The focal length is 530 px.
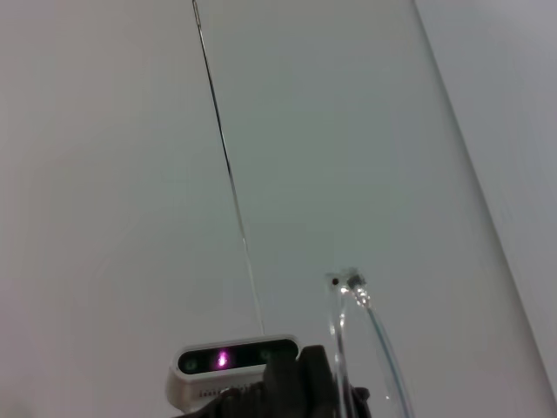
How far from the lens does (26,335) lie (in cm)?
70.3

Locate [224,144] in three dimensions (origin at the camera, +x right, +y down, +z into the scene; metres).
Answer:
(-0.093, -0.100, 0.805)

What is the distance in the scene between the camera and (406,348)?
738 millimetres

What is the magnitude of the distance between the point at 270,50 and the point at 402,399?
1.840 ft

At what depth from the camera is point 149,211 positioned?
763 mm

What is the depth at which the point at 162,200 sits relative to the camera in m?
0.77

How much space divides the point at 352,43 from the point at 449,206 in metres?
0.31

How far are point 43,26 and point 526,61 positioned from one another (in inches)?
28.00

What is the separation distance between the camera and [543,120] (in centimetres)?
65.1

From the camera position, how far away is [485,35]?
73.9cm

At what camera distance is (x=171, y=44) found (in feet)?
2.77

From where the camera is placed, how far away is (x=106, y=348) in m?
0.70

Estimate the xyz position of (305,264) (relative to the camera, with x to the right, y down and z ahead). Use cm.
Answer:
(3.0, 7.8, 76.1)

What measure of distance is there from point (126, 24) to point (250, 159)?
11.80 inches

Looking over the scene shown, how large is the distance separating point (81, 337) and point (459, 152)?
2.032 feet

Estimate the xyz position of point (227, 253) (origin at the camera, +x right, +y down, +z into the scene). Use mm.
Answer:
(-82, 62, 754)

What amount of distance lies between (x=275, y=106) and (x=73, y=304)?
412mm

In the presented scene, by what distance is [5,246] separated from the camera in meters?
0.73
